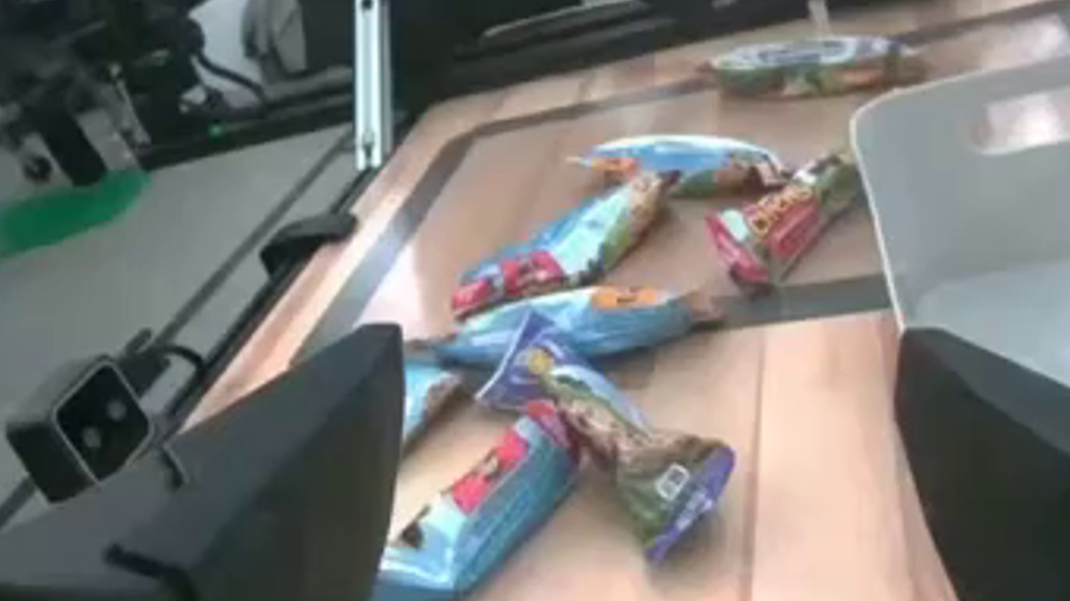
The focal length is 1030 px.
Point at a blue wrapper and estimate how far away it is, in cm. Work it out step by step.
Pixel: (479, 517)
Edges: (439, 494), (501, 561)
Size in pixels = √((501 - 439)² + (561 - 494)²) = 91 px
Actual size ≈ 2.9 cm
Distance = focal length · actual size / size in pixels = 1030 · 2.9 / 91 = 32.8 cm
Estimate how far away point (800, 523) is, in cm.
30.9
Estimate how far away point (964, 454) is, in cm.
9.2
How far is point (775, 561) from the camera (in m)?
0.299
